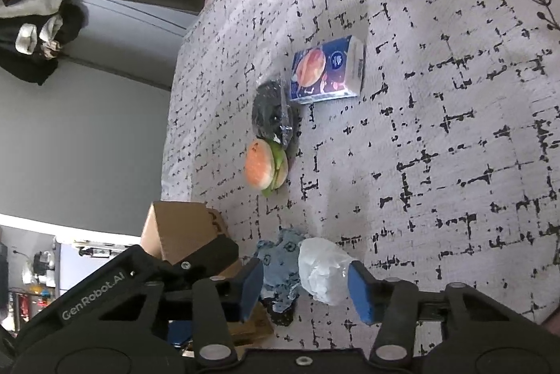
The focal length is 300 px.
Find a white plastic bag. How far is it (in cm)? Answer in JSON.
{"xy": [323, 264], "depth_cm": 20.1}
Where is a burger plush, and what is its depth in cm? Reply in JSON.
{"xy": [267, 165], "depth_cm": 27.0}
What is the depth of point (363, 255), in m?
0.21
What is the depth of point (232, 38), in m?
0.48
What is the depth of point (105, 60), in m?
1.31
